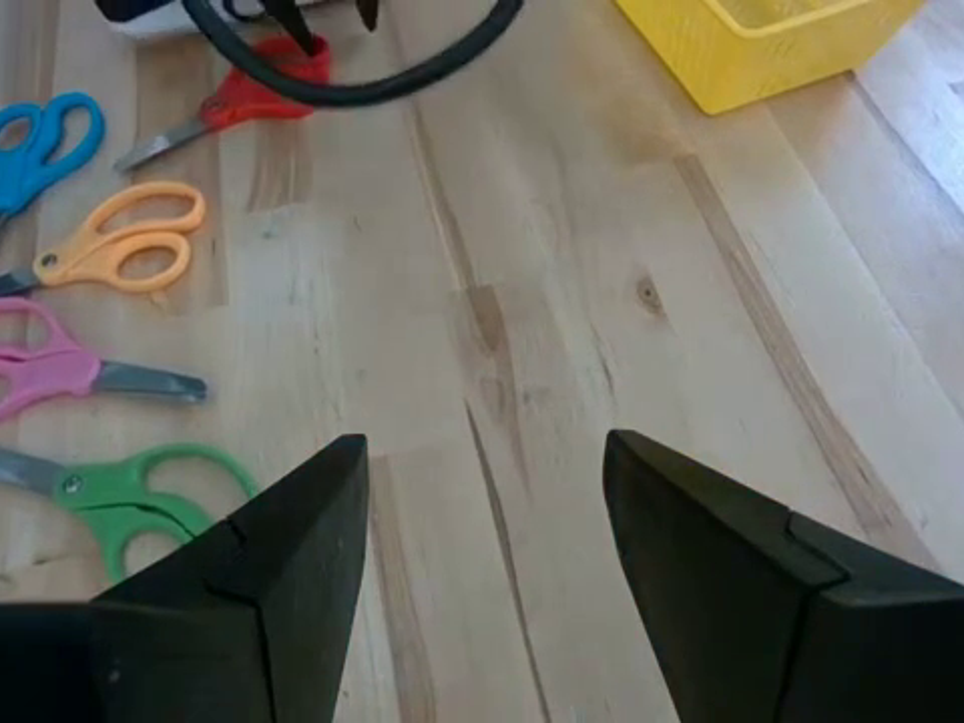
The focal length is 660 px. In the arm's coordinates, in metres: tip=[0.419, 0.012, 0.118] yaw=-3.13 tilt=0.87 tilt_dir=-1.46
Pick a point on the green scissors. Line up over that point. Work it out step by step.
Green scissors: at (123, 489)
Where the gripper would land: (511, 594)
Gap right in the picture ≈ -0.139 m
Gap up in the picture ≈ 0.036 m
Picture right, in the arm's axes = (cos(yaw), sin(yaw)) = (cos(-3.13), sin(-3.13)) = (-1.000, -0.012)
Picture up, in the arm's axes = (-sin(yaw), cos(yaw)) = (0.012, -1.000)
Move = gap right × picture right + gap up × picture up = -0.139 × (-1.000, -0.012) + 0.036 × (0.012, -1.000) = (0.139, -0.034) m
Target = tip + move = (0.419, 0.012) + (0.139, -0.034) = (0.558, -0.022) m
Distance to move = √(0.139² + (-0.034)²) = 0.143 m
Lined up to begin with (within 0.02 m)? 0.143 ≥ 0.02, so no
